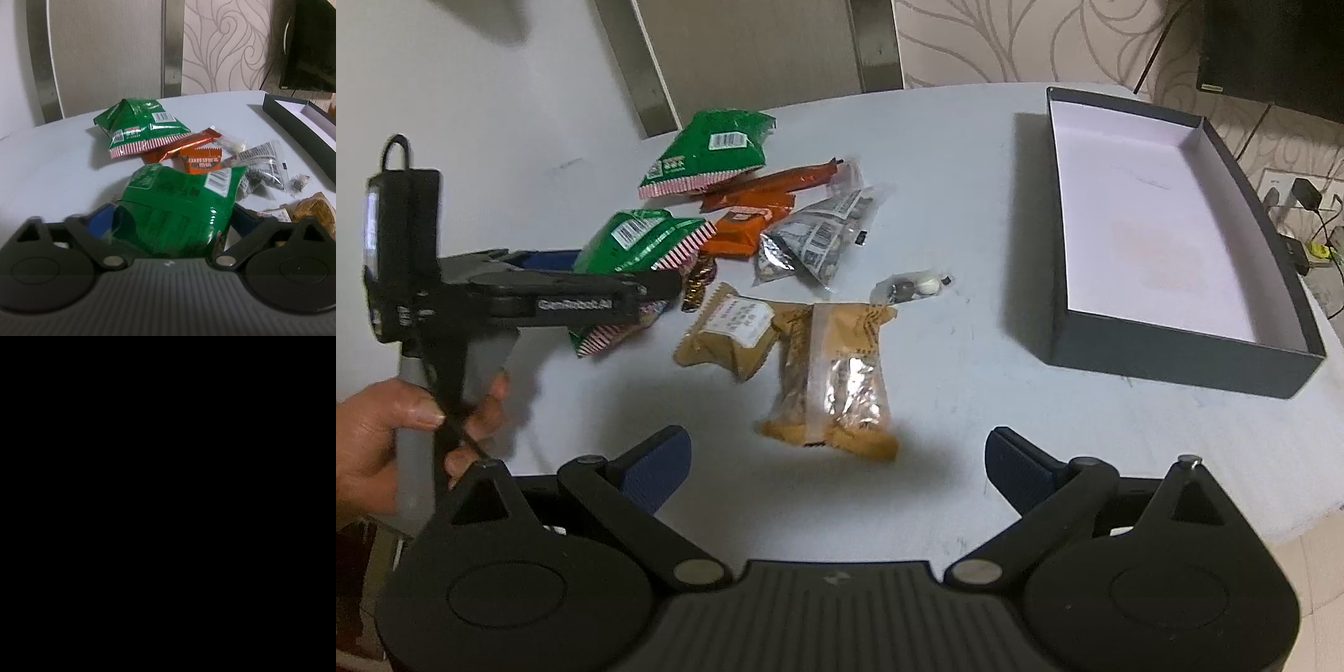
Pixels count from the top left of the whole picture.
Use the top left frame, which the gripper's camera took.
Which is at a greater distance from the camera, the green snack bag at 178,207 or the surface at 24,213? surface at 24,213
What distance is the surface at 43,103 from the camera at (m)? 0.38
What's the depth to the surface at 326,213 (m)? 0.14
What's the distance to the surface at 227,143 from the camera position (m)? 0.29
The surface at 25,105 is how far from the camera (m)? 0.39
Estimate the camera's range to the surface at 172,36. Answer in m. 0.40
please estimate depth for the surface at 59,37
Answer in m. 0.30
